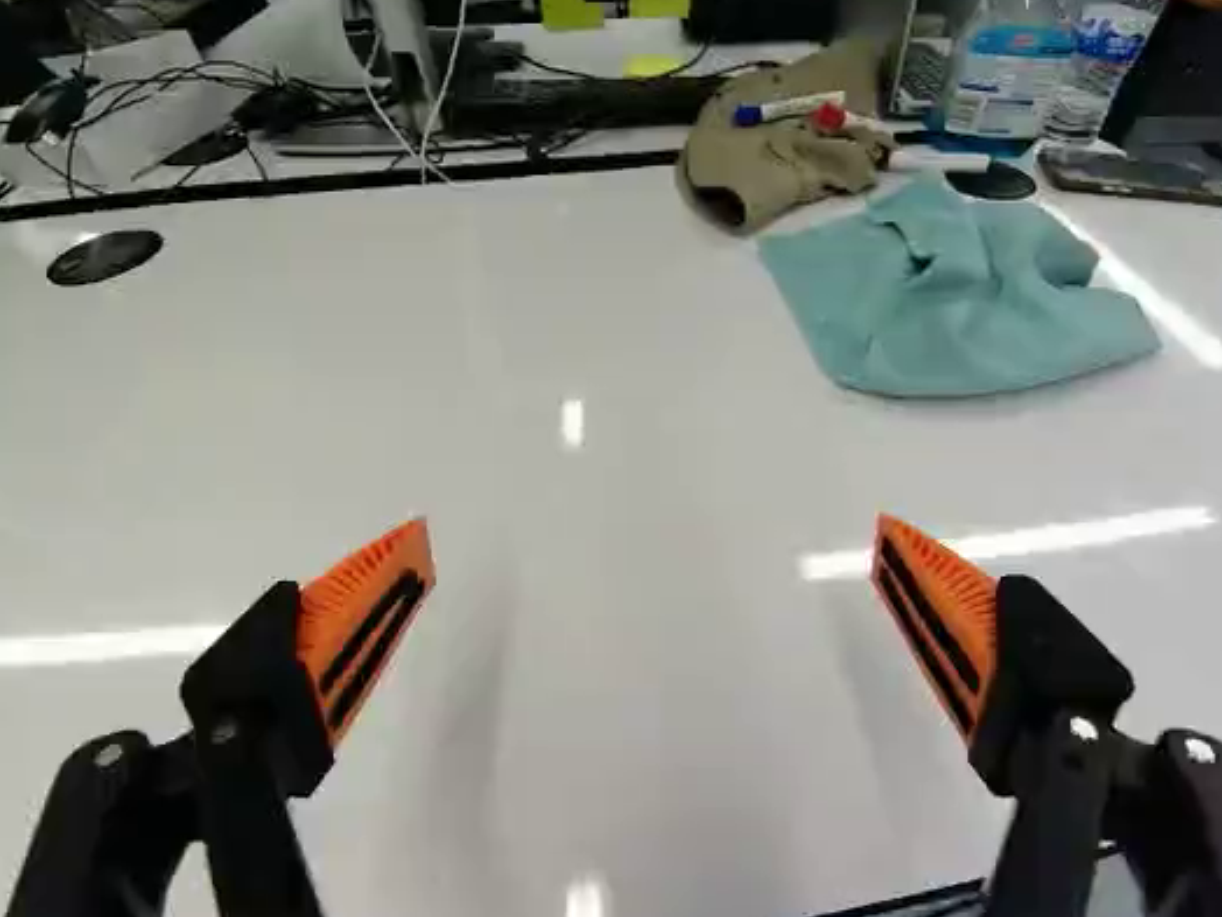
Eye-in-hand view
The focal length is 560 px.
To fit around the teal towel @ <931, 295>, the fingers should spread 21 cm.
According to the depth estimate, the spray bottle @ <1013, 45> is 52 cm from the camera.
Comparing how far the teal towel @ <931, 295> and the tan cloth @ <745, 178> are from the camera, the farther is the tan cloth.
